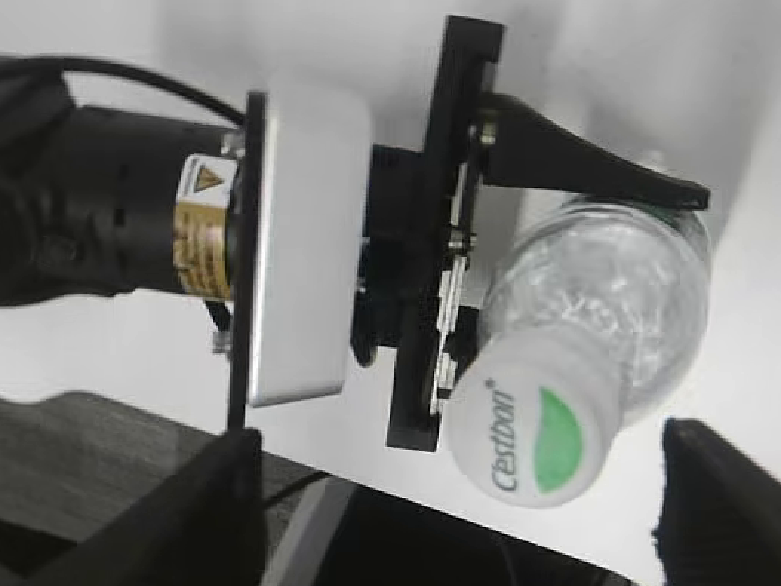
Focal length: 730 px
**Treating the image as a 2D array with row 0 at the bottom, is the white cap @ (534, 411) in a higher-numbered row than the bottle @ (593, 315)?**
No.

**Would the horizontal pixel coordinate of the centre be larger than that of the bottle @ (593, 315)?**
No.

